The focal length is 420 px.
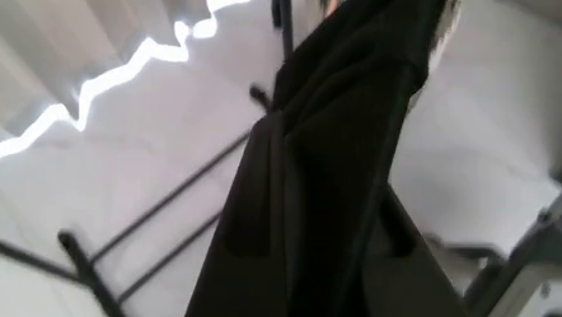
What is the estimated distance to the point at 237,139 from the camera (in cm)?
127.0

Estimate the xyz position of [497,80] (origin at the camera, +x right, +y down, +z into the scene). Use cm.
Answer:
(69.1, -24.8, 132.6)

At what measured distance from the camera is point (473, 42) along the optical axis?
1.401 meters

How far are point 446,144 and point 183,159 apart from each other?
2.572 feet

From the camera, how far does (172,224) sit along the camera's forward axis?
115.9 centimetres

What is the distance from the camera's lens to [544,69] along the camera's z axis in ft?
4.388

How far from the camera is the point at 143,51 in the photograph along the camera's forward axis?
4.659ft

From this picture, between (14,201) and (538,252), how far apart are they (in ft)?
4.302

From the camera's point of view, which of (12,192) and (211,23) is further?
(211,23)

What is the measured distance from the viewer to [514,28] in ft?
4.650

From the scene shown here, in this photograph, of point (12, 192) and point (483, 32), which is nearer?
point (12, 192)

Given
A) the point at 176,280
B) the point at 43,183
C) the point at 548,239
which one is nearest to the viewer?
the point at 548,239

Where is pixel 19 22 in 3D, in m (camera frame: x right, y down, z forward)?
(-0.697, -0.363, 1.058)

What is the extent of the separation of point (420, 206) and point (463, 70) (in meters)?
0.508

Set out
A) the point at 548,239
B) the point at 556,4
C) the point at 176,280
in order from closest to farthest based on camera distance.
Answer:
the point at 548,239, the point at 176,280, the point at 556,4

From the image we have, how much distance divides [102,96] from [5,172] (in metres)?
0.375

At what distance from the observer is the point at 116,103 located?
1348mm

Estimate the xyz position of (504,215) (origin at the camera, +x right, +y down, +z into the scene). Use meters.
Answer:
(0.596, 0.152, 1.128)

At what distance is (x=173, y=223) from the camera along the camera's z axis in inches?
45.63

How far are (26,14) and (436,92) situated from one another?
1.214m

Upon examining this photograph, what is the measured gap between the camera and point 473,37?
141.0 centimetres

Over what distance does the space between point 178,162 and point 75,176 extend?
316 millimetres

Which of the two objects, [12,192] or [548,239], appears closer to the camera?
[548,239]
